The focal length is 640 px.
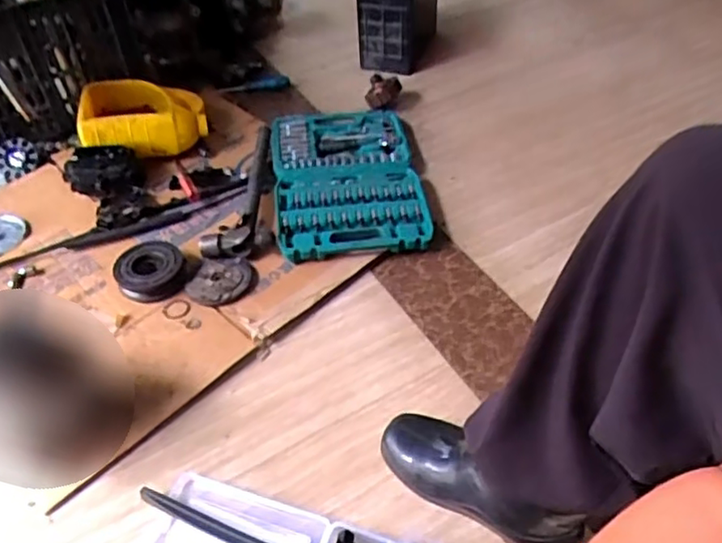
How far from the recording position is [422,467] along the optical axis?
2.438 ft

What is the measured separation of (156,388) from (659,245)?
2.243 ft

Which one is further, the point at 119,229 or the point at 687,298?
the point at 119,229

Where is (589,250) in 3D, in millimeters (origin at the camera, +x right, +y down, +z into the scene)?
(160, -15, 445)

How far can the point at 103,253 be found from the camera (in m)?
1.05

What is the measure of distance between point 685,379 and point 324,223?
0.70m

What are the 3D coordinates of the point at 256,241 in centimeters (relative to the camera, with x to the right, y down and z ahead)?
(-16.5, -4.8, 100.4)

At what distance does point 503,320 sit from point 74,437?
1.990ft

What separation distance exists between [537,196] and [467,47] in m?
0.72

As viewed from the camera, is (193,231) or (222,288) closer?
(222,288)

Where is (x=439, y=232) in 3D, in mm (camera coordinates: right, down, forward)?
(129, -65, 1050)

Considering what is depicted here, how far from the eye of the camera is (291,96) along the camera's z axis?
1.34 meters

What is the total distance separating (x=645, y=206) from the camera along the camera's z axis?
0.41 meters

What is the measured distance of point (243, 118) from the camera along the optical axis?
1.28m

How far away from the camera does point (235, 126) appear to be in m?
1.27

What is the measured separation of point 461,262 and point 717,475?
708 mm

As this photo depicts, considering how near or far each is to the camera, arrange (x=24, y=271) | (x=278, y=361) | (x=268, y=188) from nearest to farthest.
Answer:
(x=278, y=361) < (x=24, y=271) < (x=268, y=188)

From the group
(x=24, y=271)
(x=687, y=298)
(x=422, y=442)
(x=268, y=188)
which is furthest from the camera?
(x=268, y=188)

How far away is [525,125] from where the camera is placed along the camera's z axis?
1320 millimetres

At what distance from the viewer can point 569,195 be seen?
3.940 ft

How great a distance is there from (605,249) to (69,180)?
0.96 meters

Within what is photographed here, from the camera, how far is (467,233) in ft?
3.49

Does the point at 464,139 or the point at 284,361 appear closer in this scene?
the point at 284,361
